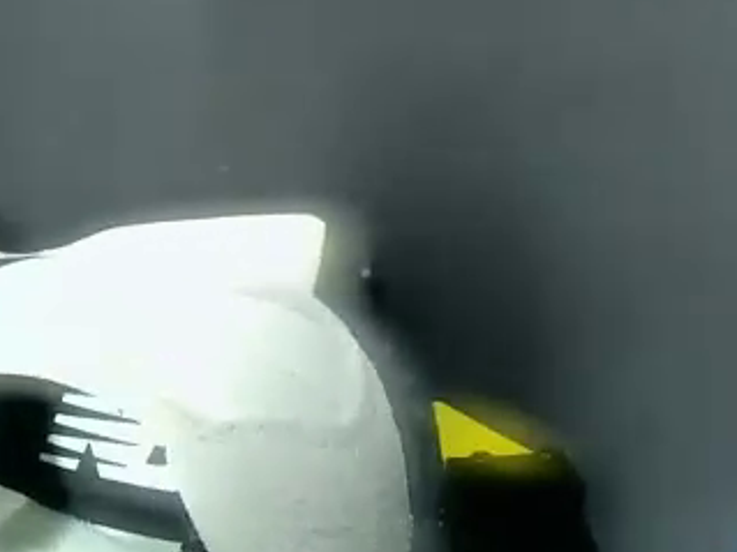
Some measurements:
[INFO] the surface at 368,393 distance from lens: 8 cm
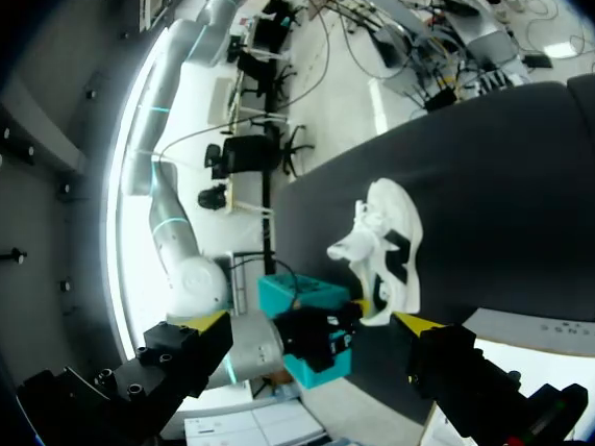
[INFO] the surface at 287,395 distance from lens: 254 cm
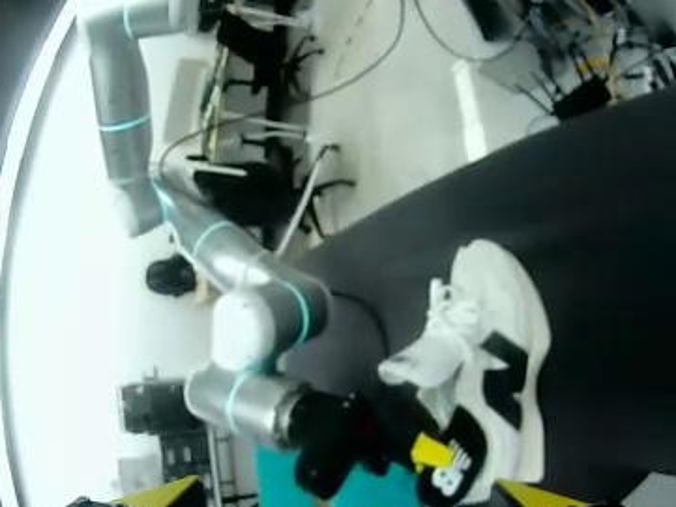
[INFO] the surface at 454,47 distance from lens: 168 cm
